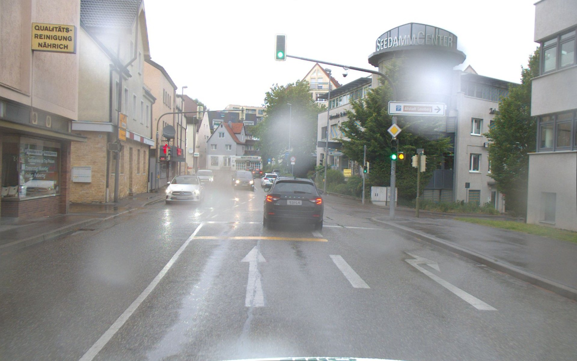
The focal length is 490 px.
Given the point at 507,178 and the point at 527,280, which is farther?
the point at 507,178

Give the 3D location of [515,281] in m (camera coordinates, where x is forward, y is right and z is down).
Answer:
(7.81, 3.58, 1.59)

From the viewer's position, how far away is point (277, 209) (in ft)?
43.5

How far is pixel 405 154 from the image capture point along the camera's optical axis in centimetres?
3812

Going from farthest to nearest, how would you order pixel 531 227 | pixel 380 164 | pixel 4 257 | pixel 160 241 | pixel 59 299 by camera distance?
1. pixel 380 164
2. pixel 531 227
3. pixel 160 241
4. pixel 4 257
5. pixel 59 299

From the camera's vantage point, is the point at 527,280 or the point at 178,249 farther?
the point at 178,249

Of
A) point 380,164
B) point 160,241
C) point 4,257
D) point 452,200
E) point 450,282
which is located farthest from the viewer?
point 452,200

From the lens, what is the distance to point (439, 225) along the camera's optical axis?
1602 centimetres

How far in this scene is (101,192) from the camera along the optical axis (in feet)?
74.2

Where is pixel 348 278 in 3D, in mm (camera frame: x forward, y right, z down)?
(7454, 849, 1478)

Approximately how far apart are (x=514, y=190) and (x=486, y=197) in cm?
2237

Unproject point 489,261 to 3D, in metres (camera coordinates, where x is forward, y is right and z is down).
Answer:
(9.40, 3.80, 1.55)

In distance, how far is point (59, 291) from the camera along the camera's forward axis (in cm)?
652

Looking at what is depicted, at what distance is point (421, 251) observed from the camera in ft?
36.0

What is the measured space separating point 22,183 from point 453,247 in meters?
13.6

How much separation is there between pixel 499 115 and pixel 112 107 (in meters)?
20.0

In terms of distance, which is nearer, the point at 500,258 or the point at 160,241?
the point at 500,258

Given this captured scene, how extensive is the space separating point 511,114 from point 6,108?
22.4 m

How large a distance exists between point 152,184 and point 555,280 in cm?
3330

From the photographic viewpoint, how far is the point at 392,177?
1516 inches

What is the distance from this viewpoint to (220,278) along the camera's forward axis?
7.28 metres

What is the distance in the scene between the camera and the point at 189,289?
21.6 feet

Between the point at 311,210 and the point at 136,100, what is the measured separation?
63.3ft
